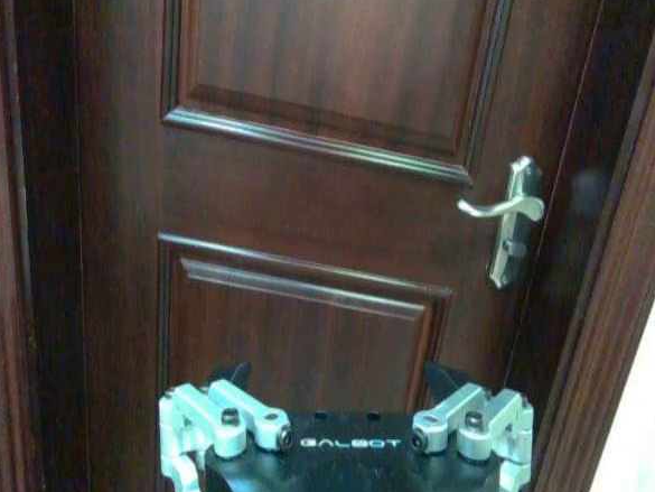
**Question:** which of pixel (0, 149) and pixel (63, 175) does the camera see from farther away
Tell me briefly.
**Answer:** Of pixel (0, 149) and pixel (63, 175), the one sitting further away is pixel (63, 175).

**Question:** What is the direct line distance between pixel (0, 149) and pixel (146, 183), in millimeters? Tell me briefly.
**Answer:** The straight-line distance between pixel (0, 149) and pixel (146, 183) is 163 mm.

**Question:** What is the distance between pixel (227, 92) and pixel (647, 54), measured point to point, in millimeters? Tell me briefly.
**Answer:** The distance separating pixel (227, 92) and pixel (647, 54) is roughly 504 mm.

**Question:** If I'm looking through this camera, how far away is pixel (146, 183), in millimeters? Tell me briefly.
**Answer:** Pixel (146, 183) has a depth from the camera of 521 mm.

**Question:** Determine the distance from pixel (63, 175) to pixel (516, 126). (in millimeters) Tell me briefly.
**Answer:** Going straight from pixel (63, 175) to pixel (516, 126) covers 621 mm.

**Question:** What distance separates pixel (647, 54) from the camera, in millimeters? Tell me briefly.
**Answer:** Pixel (647, 54) has a depth from the camera of 418 mm.

